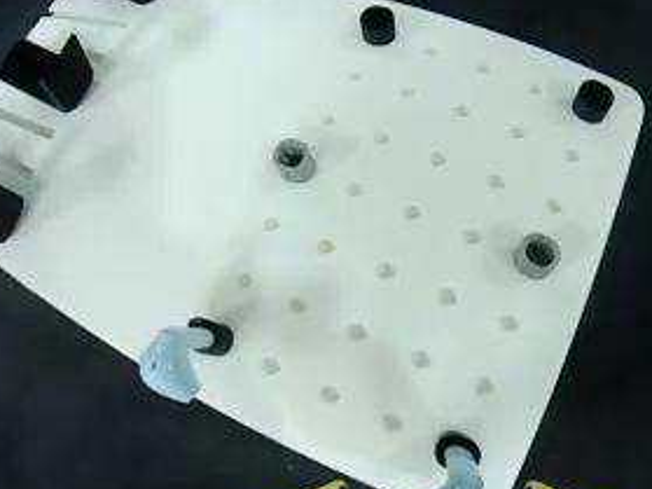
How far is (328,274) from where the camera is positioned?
0.499ft

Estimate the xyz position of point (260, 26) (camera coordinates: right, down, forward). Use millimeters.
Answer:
(-31, -88, 188)

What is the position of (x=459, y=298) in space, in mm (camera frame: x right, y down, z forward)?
(39, 16, 142)

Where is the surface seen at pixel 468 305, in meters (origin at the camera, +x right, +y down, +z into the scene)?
(0.042, 0.018, 0.141)

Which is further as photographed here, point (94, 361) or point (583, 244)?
point (94, 361)

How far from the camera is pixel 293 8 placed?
18.8cm

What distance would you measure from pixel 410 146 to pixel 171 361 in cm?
9.8

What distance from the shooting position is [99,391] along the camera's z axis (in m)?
0.164

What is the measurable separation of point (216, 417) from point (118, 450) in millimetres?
44

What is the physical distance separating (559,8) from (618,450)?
0.172m

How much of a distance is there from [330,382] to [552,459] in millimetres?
71

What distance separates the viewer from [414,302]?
145mm

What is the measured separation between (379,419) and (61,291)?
0.130 m

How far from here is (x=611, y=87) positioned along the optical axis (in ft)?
0.501

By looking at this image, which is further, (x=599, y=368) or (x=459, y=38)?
(x=459, y=38)

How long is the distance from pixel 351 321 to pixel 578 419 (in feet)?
0.249

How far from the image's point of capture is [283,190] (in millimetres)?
163

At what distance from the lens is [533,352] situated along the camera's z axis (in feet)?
0.438

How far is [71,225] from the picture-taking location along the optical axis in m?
0.180

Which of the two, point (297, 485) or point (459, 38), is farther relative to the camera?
point (459, 38)

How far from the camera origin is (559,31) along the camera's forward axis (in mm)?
169
